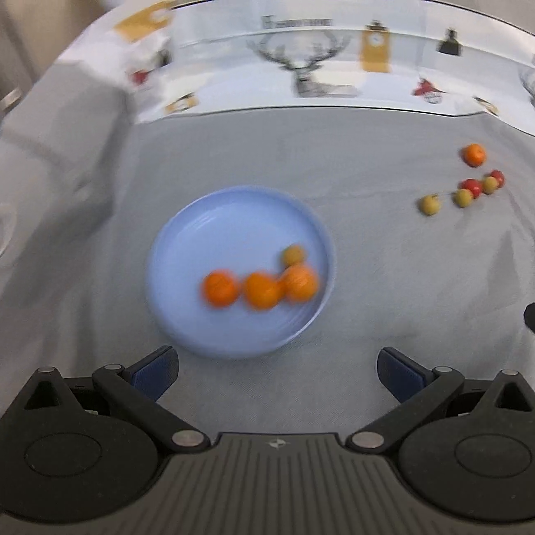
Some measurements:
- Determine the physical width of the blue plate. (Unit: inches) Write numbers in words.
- eight inches
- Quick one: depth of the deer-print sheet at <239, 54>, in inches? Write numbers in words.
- nineteen inches
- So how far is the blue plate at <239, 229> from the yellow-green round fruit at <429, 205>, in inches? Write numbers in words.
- nine inches
